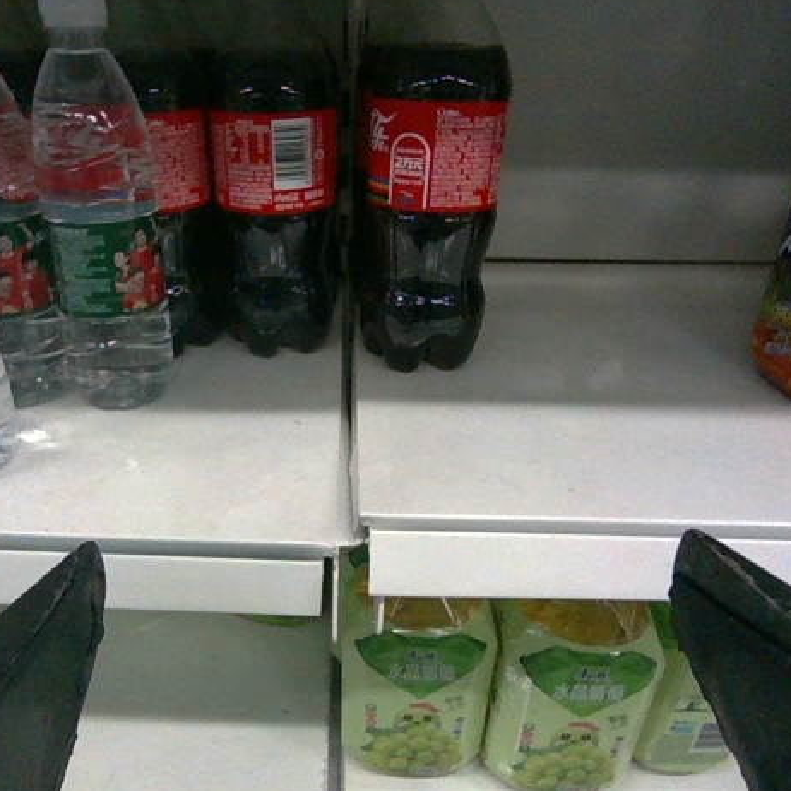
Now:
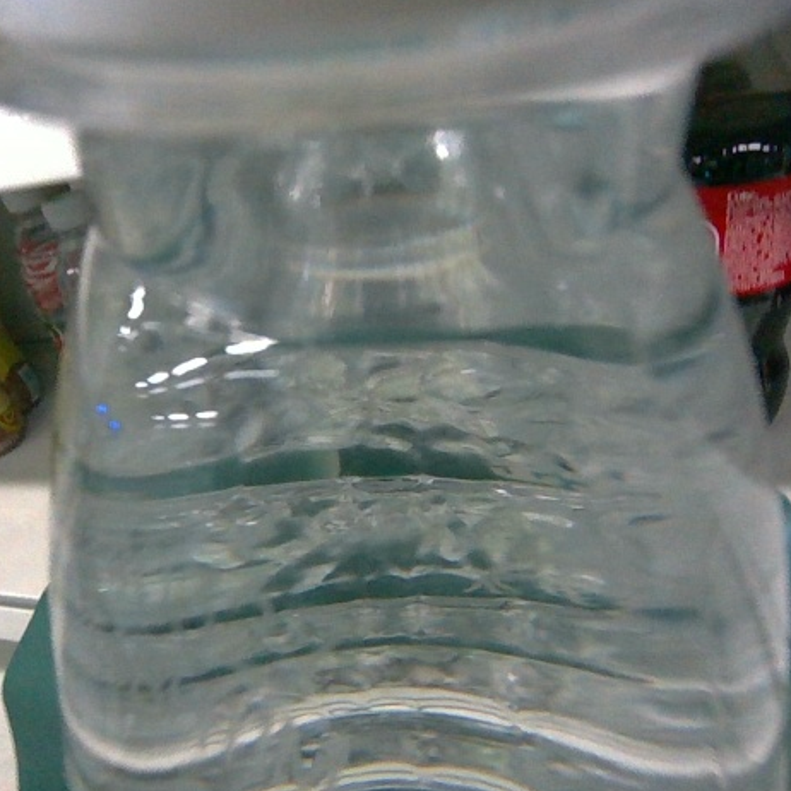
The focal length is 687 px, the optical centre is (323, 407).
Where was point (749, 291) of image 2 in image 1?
[453, 209]
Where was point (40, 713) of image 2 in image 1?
out of view
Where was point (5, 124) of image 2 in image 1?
out of view
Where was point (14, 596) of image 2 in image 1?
out of view
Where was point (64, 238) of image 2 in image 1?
out of view
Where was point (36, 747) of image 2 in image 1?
on the gripper
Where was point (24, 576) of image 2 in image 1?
out of view
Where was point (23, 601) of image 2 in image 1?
out of view
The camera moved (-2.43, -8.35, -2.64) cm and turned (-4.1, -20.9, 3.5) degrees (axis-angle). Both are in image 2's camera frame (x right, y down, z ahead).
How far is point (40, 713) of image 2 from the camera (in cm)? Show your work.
Match in image 1: out of view, so can't triangulate
Estimated depth ≈ 10.9 cm
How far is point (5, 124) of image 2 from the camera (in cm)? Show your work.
Match in image 1: out of view, so can't triangulate
Estimated depth ≈ 24.7 cm
